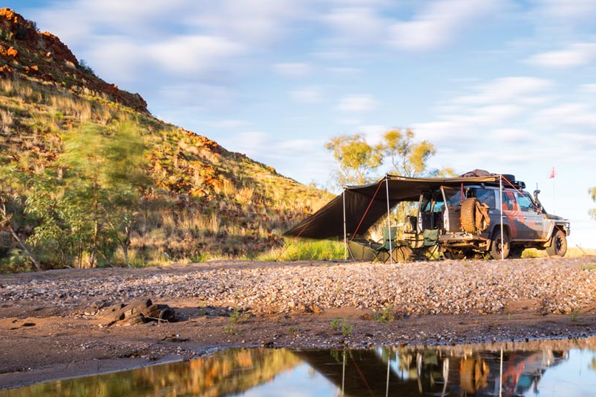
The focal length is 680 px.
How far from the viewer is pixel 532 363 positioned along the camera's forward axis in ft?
23.5

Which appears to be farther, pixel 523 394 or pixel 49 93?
pixel 49 93

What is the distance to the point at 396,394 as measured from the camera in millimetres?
5997

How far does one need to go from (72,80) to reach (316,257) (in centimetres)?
3521

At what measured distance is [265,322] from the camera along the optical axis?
10.3 m

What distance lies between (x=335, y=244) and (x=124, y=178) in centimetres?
674

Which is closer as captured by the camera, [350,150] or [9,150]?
[9,150]

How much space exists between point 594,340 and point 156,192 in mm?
26661

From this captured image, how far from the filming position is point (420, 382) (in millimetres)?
6467

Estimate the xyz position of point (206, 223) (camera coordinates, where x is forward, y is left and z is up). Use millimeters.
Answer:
(30707, 3792, -1205)

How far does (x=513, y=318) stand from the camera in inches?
401

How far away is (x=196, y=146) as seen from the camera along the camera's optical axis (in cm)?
4590

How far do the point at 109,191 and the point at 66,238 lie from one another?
1815 millimetres

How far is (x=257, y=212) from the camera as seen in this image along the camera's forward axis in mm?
35315

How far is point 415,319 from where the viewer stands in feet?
33.5

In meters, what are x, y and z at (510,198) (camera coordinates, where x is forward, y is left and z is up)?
(18.96, -6.12, 0.02)

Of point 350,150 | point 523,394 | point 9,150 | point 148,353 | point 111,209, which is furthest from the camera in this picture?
point 350,150

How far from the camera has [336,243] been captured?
22.8 metres

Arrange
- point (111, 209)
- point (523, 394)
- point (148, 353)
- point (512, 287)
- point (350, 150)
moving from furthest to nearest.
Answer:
point (350, 150) > point (111, 209) > point (512, 287) > point (148, 353) > point (523, 394)

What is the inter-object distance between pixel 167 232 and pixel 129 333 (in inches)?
707

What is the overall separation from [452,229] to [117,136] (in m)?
10.5

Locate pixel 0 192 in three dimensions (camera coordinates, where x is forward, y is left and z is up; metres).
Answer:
(18.93, 7.39, 0.03)

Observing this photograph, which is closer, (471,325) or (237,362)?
(237,362)
